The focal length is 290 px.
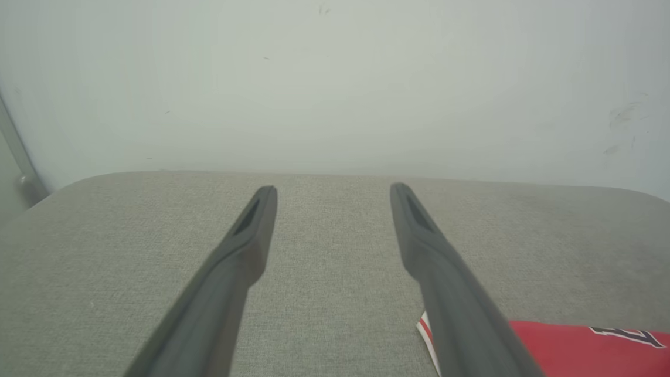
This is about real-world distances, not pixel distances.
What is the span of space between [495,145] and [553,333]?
52.3 cm

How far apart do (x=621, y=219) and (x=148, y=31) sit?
876 mm

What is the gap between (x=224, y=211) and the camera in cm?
38.6

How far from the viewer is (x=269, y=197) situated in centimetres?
9.6

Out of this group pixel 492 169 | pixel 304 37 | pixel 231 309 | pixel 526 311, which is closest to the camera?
pixel 231 309

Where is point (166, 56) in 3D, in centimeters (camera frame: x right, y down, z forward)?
(-32.5, -25.5, 54.6)

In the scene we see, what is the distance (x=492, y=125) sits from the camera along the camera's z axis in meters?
0.640

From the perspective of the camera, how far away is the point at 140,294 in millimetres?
270

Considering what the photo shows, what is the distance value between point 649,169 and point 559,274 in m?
0.756

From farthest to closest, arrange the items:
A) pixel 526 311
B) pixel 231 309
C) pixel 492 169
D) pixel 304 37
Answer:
pixel 492 169 → pixel 304 37 → pixel 526 311 → pixel 231 309

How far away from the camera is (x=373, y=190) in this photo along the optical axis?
452 mm

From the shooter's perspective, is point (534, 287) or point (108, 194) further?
point (108, 194)

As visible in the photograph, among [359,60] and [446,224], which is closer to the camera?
[446,224]

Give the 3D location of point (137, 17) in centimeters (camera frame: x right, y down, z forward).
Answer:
(-36.3, -31.3, 51.1)

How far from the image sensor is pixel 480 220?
39.2 centimetres

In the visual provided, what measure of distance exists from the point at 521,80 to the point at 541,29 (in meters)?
0.105

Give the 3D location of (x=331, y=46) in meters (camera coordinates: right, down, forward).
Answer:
(-0.007, -0.279, 0.545)

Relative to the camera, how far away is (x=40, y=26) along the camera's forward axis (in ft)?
1.673

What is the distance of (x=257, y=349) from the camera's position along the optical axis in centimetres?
23.4

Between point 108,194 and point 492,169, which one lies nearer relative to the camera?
point 108,194

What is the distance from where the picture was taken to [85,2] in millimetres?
494

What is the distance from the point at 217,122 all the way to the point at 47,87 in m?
0.340

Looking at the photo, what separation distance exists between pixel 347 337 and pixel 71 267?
284 millimetres
